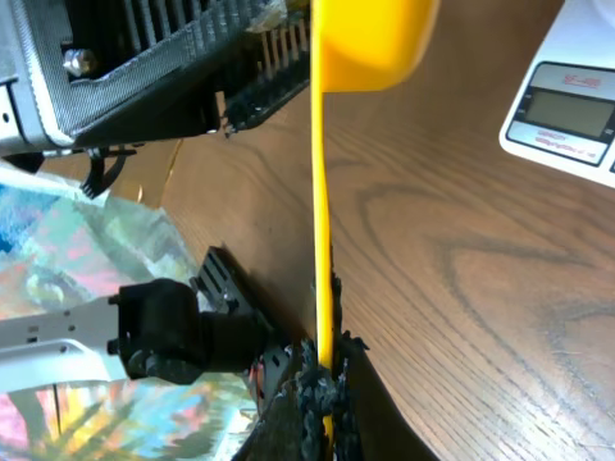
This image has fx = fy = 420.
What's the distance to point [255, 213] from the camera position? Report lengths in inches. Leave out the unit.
22.6
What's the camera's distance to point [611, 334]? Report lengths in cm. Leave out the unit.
22.9
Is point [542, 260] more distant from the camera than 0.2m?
yes
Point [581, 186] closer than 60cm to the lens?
yes
